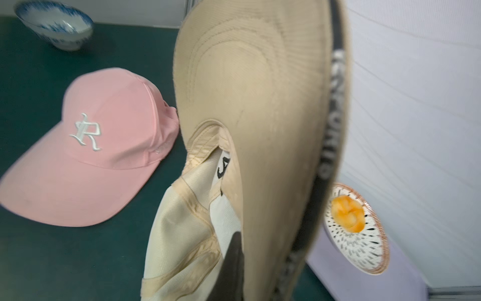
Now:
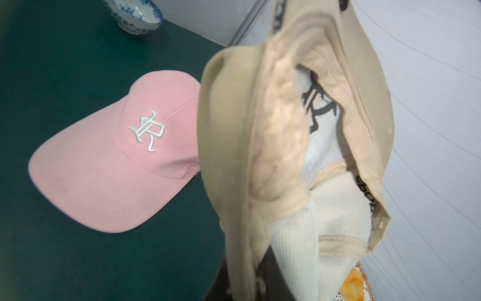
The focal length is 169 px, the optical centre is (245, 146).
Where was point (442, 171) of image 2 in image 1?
[421, 71]
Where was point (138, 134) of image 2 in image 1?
[79, 138]
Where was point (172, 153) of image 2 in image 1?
[118, 144]
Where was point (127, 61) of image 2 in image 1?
[72, 77]
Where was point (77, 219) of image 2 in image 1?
[51, 223]
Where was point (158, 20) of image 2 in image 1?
[88, 26]
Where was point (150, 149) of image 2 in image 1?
[96, 148]
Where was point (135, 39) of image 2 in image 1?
[76, 53]
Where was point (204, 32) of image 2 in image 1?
[151, 21]
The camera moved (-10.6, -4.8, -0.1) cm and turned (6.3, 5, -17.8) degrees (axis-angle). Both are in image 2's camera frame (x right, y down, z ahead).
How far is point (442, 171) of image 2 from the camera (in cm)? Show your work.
In image 1: (421, 71)
Lens distortion: small
Without the rotation = (421, 71) rotated by (-6.3, -5, 17.8) degrees = (399, 146)
Parallax in x = 399 - 442 = -43 px
Pixels from centre = 399 - 245 = 154 px
Depth = (focal length * move right - pixels from centre * move ahead) / parallax = (169 * (-10.6) - 154 * (-0.1)) / (-43) = (-1791.4 - (-15.4)) / (-43) = -1776 / (-43) = 41.3 cm
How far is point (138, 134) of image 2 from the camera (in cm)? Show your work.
In image 1: (79, 138)
Lens distortion: small
Without the rotation = (79, 138) rotated by (-6.3, -5, 17.8) degrees = (59, 100)
Parallax in x = 59 - 138 = -79 px
Pixels from centre = 59 - 245 = -186 px
Depth = (focal length * move right - pixels from centre * move ahead) / parallax = (169 * (-10.6) - (-186) * (-0.1)) / (-79) = (-1791.4 - 18.6) / (-79) = -1810 / (-79) = 22.9 cm
